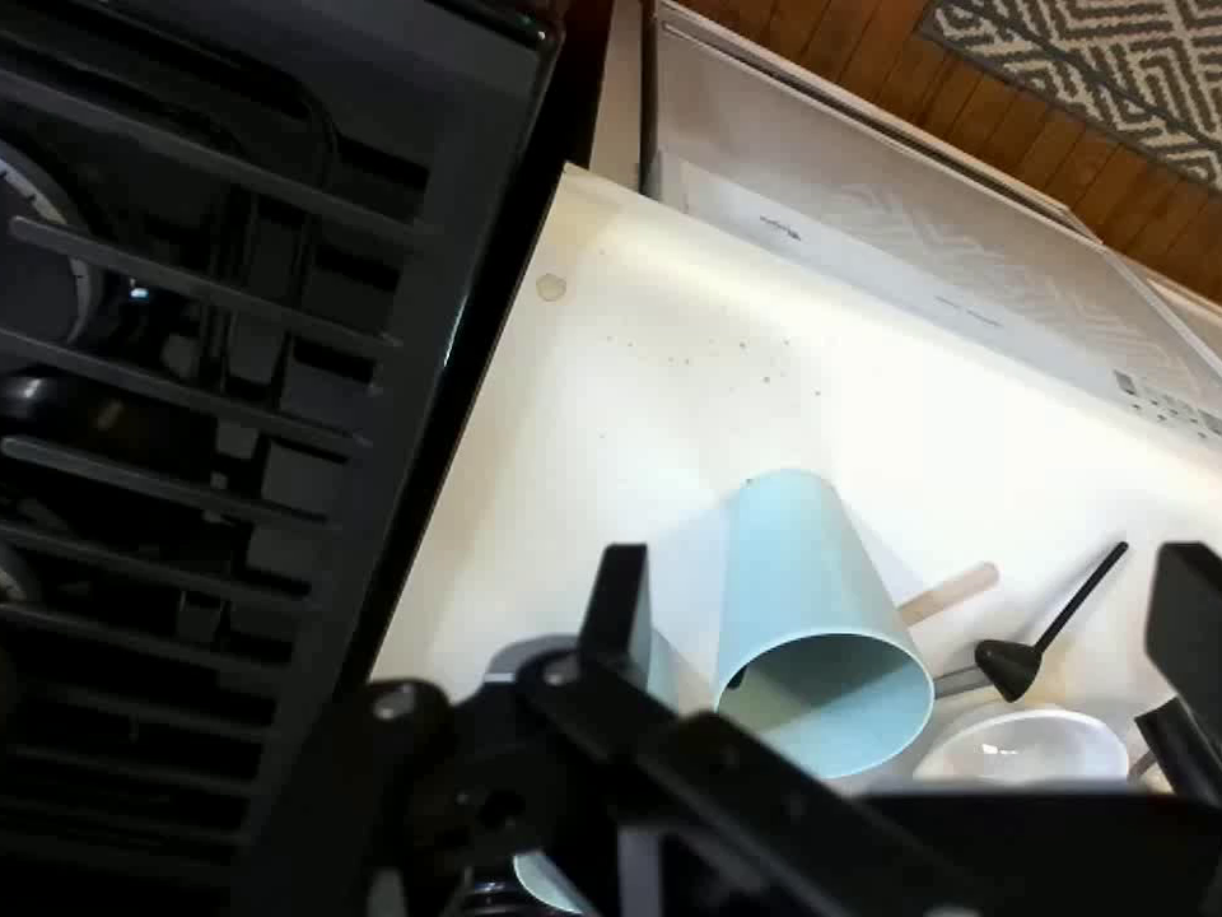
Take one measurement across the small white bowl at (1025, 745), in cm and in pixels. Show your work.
Actual size ≈ 10.9 cm
Edges: (936, 750), (1125, 745)
Size in the image = √((1125 - 936)² + (750 - 745)²) = 189 px
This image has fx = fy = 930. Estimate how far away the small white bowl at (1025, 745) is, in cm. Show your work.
Distance from the camera = focal length × actual size / size in the image = 930 × 10.9 / 189 = 53.6 cm
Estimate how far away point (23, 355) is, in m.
0.381
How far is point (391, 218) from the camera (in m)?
0.338
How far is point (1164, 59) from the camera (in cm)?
125.6
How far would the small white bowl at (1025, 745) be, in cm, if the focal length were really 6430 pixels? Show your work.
Distance from the camera = focal length × actual size / size in the image = 6430 × 10.9 / 189 = 370.8 cm
